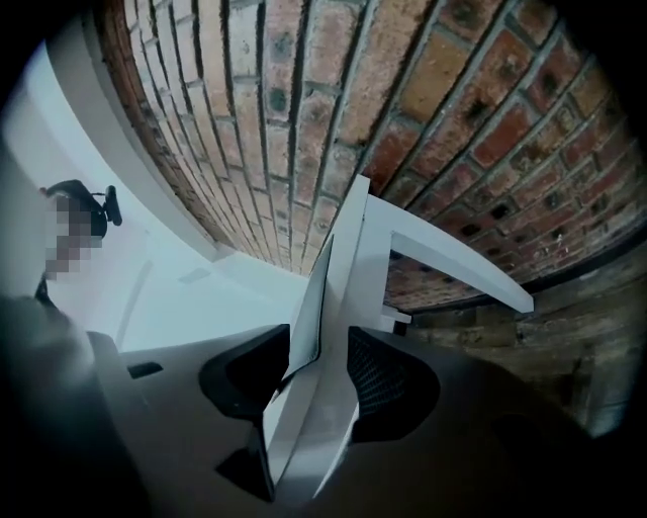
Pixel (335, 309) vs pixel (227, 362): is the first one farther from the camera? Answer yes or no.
Yes
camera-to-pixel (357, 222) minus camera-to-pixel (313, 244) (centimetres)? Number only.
-31.8
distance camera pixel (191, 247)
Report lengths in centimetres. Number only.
66.9
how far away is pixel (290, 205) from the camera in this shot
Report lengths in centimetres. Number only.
36.8
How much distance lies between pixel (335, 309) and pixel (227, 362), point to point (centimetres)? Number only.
12.0
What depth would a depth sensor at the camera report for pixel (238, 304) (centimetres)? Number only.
96.8
